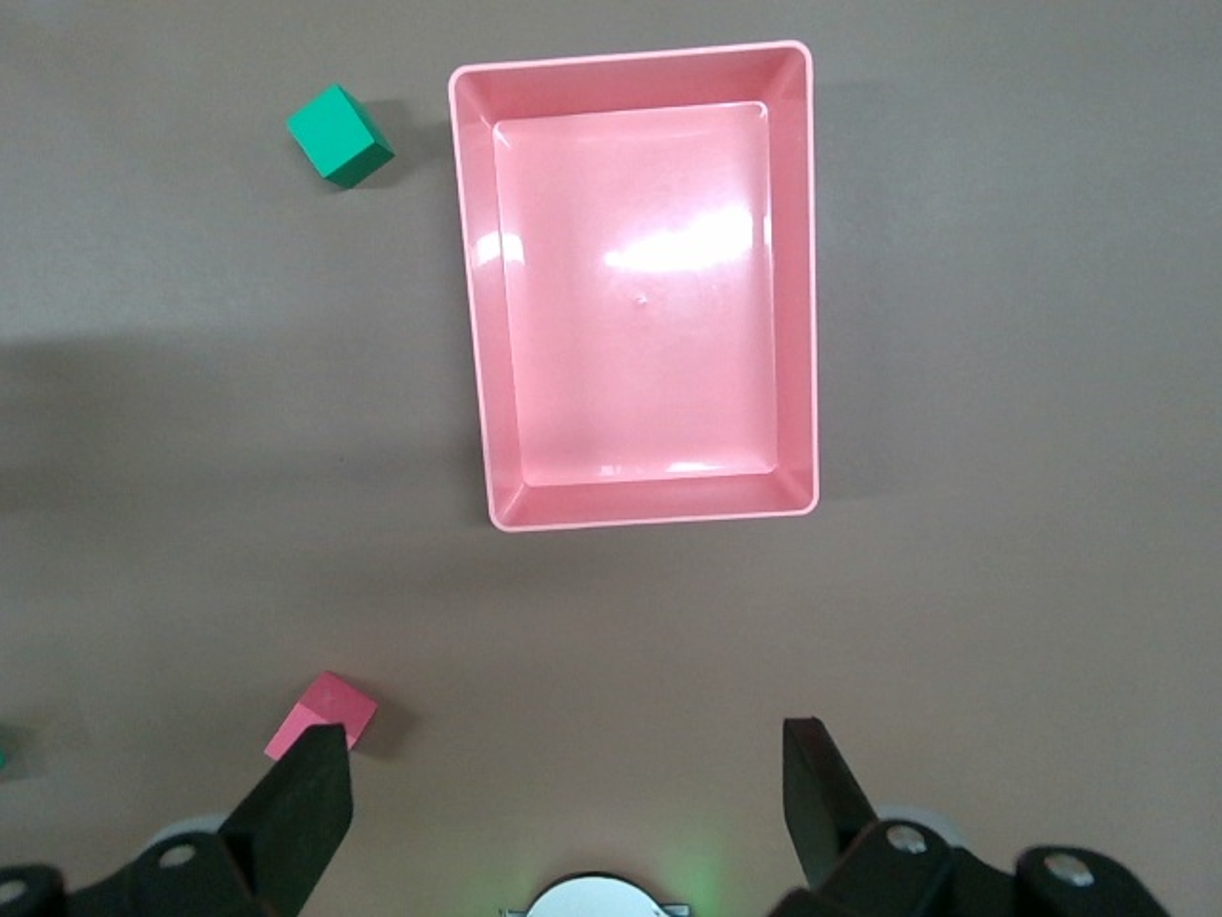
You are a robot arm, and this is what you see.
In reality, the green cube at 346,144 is 0.054 metres wide.
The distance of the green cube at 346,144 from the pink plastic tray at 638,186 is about 0.224 metres.
